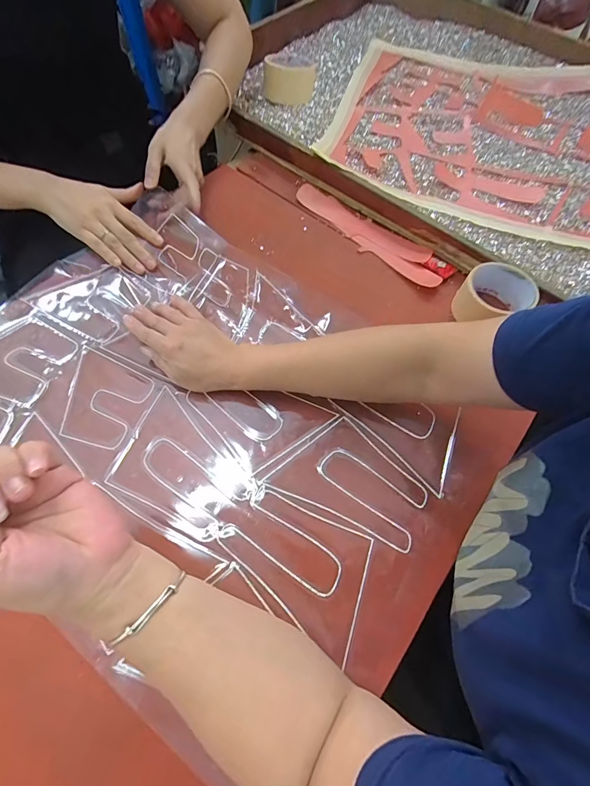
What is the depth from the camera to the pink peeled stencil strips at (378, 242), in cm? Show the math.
Edge pixels: (295, 194), (443, 280)
True span parallel to the image plane ≈ 25.7 cm
Apparent span = √((443 − 295)² + (280 − 194)²) = 171 px
Focal length ≈ 370 px
Distance = focal length × true span / apparent span = 370 × 25.7 / 171 = 55.6 cm
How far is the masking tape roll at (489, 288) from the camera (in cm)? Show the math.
Edge pixels: (450, 305), (539, 290)
True span parallel to the image plane ≈ 11.8 cm
Apparent span = √((539 − 450)² + (305 − 290)²) = 90 px
Distance = focal length × true span / apparent span = 370 × 11.8 / 90 = 48.5 cm
